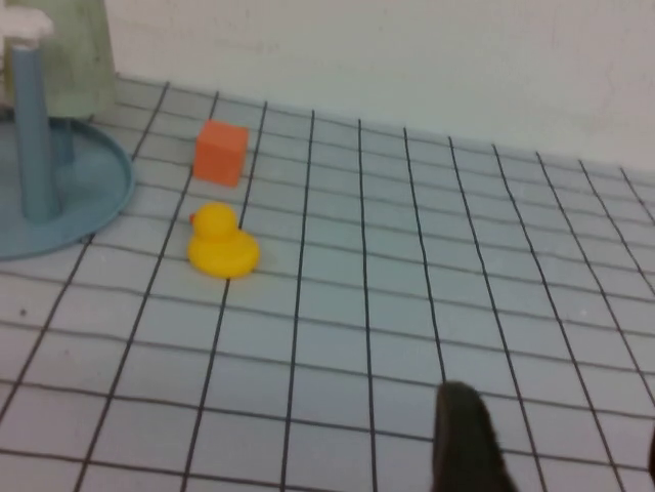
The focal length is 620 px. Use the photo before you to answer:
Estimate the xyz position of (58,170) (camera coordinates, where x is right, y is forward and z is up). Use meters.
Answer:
(-0.178, 0.425, 0.056)

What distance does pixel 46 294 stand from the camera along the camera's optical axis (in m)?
0.35

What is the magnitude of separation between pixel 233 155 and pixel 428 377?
205 mm

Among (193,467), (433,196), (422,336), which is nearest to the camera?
(193,467)

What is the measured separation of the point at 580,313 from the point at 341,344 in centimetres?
18.5

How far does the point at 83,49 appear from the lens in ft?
1.22

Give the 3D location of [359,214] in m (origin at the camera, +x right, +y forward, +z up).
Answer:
(0.030, 0.466, 0.029)

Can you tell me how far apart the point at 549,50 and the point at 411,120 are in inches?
5.07

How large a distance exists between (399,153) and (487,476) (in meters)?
0.48

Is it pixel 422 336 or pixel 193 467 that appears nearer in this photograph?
pixel 193 467

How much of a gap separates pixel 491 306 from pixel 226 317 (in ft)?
0.59

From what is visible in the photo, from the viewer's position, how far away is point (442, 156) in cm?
56.0

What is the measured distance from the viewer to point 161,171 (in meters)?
0.45

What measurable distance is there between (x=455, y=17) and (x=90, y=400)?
408 millimetres

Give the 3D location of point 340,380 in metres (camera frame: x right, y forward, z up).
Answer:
(0.012, 0.348, -0.072)

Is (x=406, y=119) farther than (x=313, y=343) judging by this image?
Yes

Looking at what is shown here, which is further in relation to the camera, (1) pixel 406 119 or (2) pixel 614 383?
(1) pixel 406 119

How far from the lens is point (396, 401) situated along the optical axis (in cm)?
34.6

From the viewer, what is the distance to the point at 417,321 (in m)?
0.40

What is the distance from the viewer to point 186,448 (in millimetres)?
299

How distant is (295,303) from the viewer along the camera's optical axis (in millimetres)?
384

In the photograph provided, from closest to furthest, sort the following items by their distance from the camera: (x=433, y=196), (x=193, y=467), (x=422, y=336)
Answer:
(x=193, y=467), (x=422, y=336), (x=433, y=196)

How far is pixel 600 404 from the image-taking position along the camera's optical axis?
0.38m
